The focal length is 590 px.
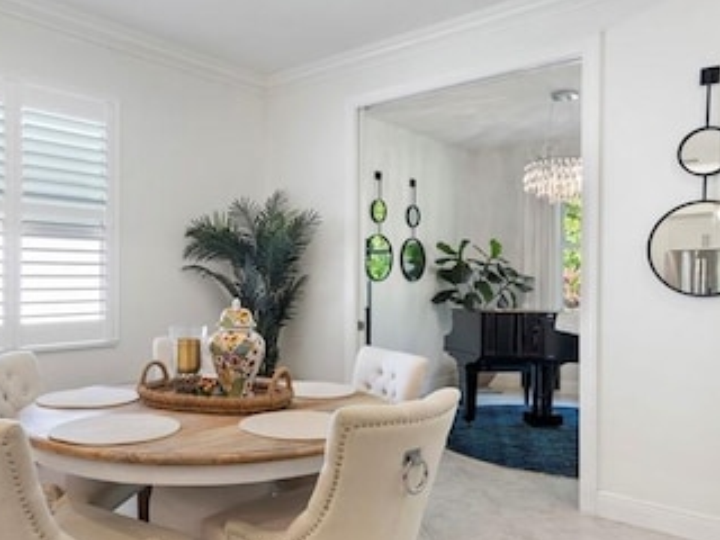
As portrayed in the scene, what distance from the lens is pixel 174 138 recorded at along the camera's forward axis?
413 centimetres

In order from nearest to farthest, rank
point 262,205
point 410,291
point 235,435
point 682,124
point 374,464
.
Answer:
point 374,464, point 235,435, point 682,124, point 262,205, point 410,291

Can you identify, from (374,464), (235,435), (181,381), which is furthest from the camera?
(181,381)

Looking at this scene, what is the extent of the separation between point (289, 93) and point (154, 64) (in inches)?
44.0

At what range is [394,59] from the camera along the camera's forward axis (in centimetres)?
413

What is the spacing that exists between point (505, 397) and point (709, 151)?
13.7 feet

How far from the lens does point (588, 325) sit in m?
3.38

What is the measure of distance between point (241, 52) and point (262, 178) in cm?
100

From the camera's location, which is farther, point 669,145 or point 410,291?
point 410,291

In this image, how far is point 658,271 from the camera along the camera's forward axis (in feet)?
10.4

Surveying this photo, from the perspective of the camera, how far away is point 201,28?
3.76 m

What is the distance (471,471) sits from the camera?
4016 mm

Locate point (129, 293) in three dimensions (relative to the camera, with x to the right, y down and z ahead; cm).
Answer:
(-157, 16, 383)

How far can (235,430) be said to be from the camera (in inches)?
74.1

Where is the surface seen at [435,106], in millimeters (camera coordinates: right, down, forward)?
(657, -1525, 5714)

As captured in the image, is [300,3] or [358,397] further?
[300,3]

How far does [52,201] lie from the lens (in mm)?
3384

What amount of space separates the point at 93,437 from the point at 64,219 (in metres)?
2.17

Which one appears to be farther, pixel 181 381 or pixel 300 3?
pixel 300 3

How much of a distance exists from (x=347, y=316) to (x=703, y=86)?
2.47m

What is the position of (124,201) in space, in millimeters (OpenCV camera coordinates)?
(-1590, -457, 3803)

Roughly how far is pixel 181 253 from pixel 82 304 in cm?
84

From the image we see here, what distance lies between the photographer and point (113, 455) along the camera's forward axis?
1.59 meters
